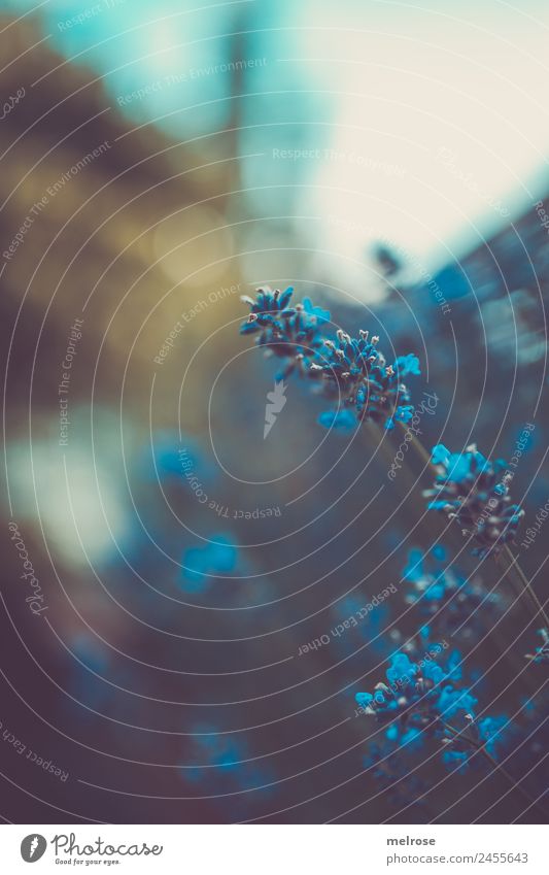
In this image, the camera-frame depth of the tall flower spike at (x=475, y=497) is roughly 9.2in.
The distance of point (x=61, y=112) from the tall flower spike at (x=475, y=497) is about 5.8in.
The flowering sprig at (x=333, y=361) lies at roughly 9.3in from the camera.
